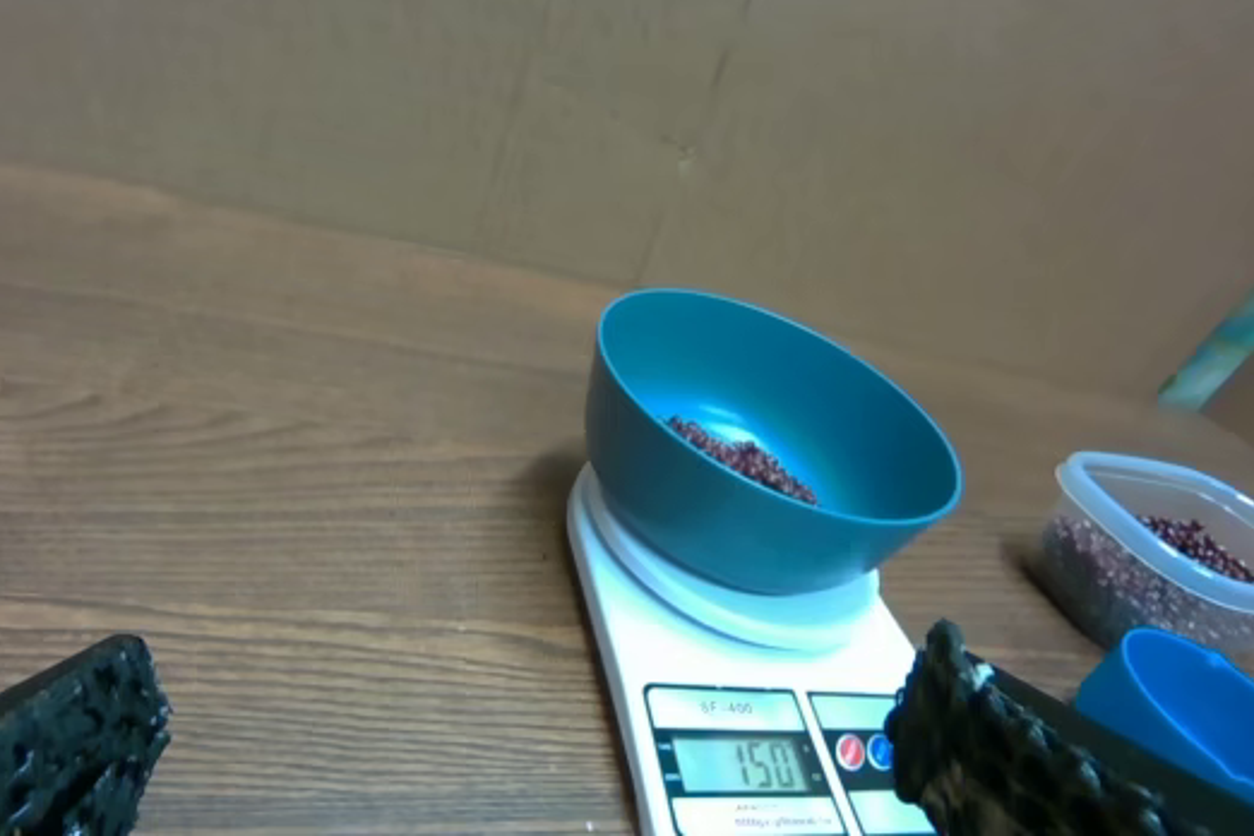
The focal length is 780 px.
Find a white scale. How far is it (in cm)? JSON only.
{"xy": [753, 678], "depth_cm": 31.0}
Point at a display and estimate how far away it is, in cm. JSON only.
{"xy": [731, 765], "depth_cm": 27.8}
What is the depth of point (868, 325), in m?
0.755
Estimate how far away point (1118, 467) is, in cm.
48.9
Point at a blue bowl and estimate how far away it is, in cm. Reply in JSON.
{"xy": [705, 359], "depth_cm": 41.6}
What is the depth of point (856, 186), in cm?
66.8
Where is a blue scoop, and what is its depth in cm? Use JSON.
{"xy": [1197, 693], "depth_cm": 38.3}
